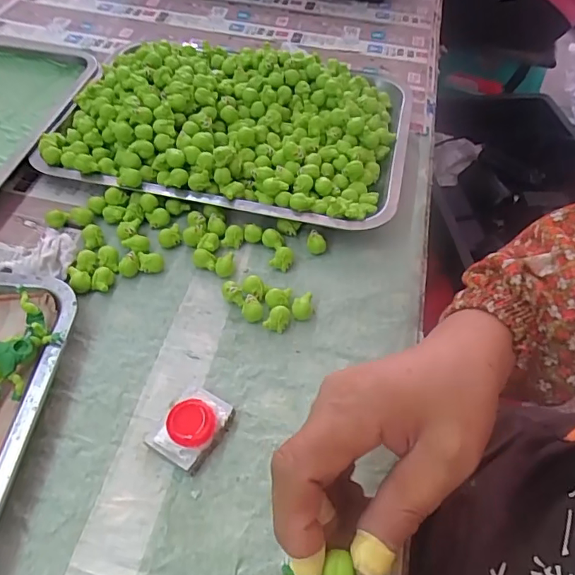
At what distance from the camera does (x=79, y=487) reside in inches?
12.18

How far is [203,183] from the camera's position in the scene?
0.440 meters

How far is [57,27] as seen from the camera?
0.649 m

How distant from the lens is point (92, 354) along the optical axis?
366mm

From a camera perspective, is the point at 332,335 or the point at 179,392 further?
the point at 332,335

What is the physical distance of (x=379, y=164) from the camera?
488 millimetres

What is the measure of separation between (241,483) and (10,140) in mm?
404

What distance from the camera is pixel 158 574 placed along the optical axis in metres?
0.282

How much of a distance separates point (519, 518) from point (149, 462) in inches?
9.80

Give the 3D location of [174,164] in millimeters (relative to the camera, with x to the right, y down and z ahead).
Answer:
(-99, -109, 443)

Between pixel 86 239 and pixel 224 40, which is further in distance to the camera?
pixel 224 40

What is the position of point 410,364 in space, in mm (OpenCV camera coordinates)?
(59, 37, 242)

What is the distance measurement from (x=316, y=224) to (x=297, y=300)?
0.251 feet

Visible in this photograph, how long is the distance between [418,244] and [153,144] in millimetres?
257

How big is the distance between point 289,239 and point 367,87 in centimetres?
21.8

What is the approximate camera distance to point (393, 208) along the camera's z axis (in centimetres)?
44.1

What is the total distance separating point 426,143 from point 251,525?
0.416 metres

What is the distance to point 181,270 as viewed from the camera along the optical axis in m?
0.419

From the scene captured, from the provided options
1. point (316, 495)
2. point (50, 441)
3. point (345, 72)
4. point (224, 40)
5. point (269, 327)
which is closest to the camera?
point (316, 495)

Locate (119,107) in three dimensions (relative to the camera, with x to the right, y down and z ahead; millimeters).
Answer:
(-158, -169, 473)

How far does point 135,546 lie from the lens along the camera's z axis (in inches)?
11.46

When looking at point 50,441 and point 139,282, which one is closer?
point 50,441

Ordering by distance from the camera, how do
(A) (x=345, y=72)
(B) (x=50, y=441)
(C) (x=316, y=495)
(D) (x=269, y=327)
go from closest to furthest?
(C) (x=316, y=495) < (B) (x=50, y=441) < (D) (x=269, y=327) < (A) (x=345, y=72)
